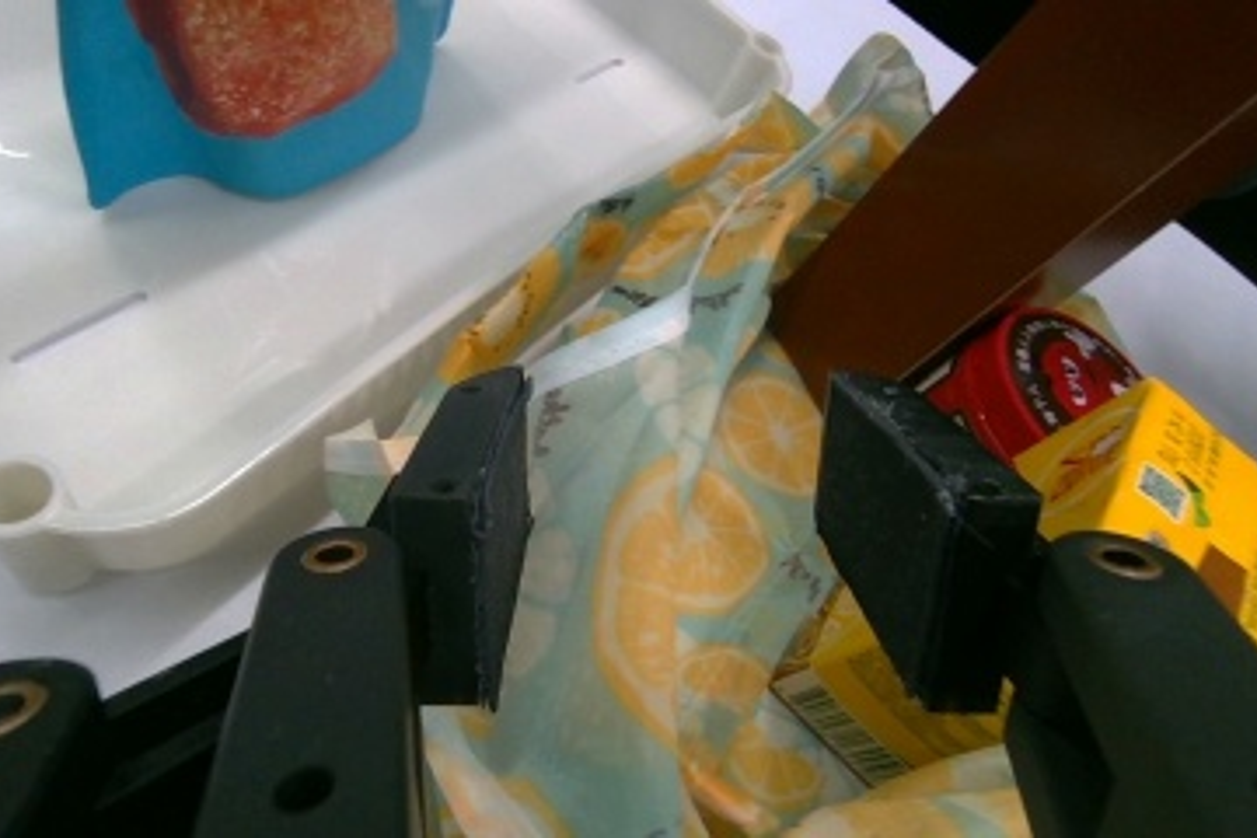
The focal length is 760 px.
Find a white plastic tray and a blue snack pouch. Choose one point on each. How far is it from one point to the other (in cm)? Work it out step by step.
White plastic tray: at (123, 354), depth ≈ 19.6 cm
Blue snack pouch: at (249, 96), depth ≈ 20.4 cm
Gap in the image plane ≈ 7.6 cm
Depth gap = 20.4 - 19.6 = 0.8 cm
Distance = √(gap in the image plane² + depth gap²) = √(7.6² + 0.8²) = 7.6 cm
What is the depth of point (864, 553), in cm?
9.3
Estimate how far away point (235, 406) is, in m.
0.199
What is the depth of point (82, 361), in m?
0.191
